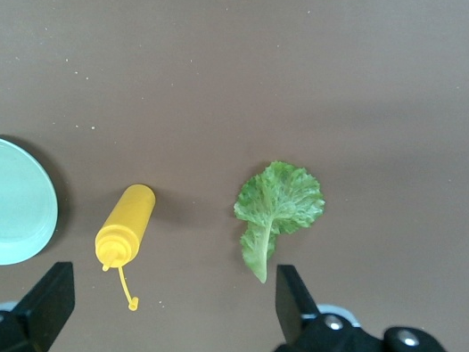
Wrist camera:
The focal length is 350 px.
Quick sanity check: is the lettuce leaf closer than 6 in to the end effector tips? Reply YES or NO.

NO

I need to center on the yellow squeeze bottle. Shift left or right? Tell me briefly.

The yellow squeeze bottle? left.

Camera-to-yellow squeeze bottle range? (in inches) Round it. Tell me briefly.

It's about 14 in away.

